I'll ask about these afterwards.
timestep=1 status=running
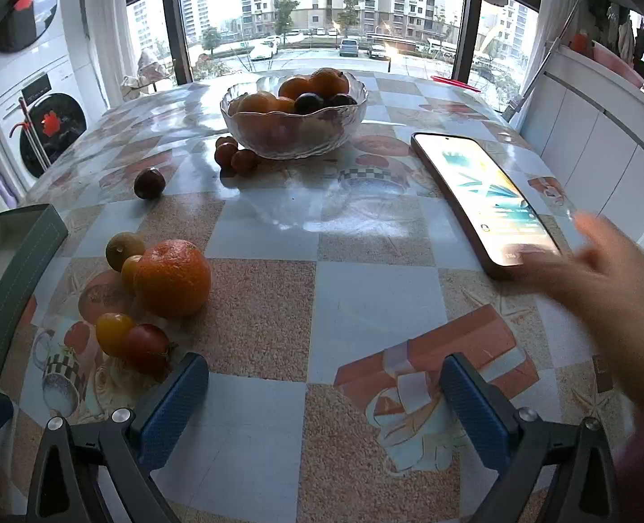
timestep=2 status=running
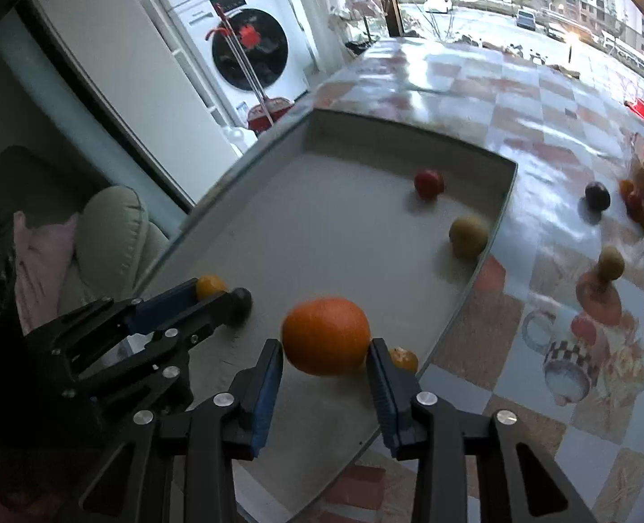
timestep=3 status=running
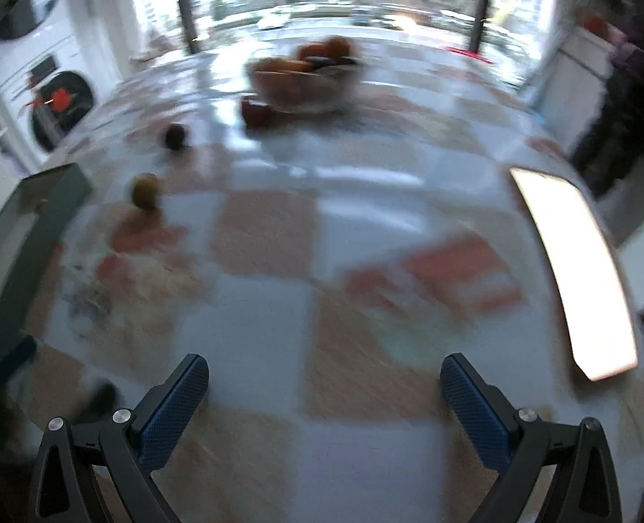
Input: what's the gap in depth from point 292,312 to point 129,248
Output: That's about 2.6cm.
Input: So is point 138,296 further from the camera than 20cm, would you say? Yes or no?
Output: no
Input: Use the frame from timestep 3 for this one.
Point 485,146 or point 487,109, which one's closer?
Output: Point 485,146 is closest.
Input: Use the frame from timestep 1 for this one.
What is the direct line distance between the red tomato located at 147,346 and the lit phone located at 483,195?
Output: About 22.1cm apart.
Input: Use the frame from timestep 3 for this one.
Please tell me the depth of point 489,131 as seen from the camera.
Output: Maybe 21.1cm.
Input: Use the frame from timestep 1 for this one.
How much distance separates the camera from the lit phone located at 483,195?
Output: The depth is 17.1cm.
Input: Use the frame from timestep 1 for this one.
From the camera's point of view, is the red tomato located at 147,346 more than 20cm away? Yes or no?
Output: no
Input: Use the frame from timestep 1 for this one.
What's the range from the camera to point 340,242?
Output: Maybe 15.4cm.
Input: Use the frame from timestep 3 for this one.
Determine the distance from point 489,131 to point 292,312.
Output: 24.6cm or so.
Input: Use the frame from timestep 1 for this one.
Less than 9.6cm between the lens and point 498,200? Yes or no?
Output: no
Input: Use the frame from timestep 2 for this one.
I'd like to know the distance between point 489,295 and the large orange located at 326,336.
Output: Just about 12.0cm.
